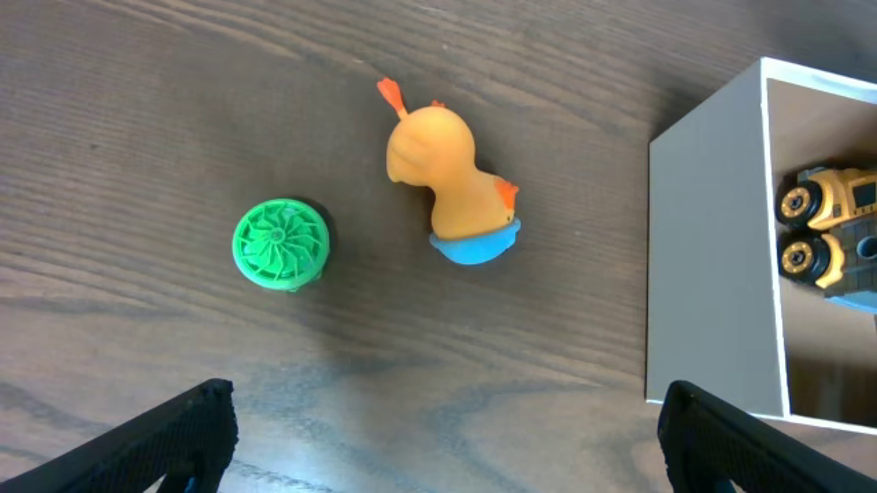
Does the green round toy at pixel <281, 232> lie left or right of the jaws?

left

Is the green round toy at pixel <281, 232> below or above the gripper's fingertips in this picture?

above

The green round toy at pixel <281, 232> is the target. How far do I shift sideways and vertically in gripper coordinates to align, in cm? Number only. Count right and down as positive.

[-8.7, 2.8]

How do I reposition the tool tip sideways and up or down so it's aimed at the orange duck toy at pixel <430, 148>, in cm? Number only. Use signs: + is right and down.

[-0.5, -1.2]

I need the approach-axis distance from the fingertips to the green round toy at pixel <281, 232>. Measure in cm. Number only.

15.2

